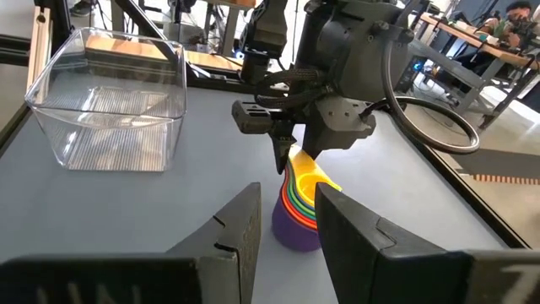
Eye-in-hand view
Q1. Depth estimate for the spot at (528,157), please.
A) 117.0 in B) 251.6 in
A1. A) 117.0 in

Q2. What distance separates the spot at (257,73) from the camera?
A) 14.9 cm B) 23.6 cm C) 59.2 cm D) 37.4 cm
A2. C) 59.2 cm

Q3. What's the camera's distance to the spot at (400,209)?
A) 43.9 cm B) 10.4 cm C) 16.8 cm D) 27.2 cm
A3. A) 43.9 cm

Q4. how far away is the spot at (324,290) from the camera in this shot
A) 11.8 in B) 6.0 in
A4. A) 11.8 in

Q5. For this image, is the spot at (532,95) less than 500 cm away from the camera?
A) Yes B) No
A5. A) Yes

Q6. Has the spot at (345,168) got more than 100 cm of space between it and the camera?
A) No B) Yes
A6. A) No

